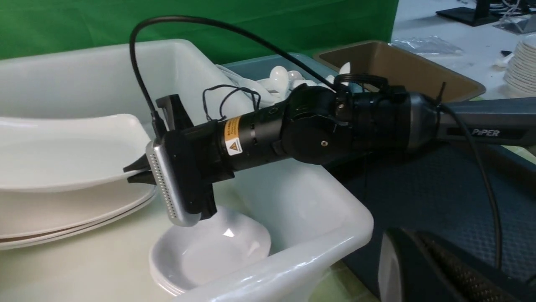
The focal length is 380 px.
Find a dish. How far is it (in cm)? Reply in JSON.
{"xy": [199, 252], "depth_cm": 46.3}
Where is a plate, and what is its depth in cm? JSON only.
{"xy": [62, 154], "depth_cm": 58.2}
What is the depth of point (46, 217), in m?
0.478
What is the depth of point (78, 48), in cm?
61.9
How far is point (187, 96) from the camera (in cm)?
66.7
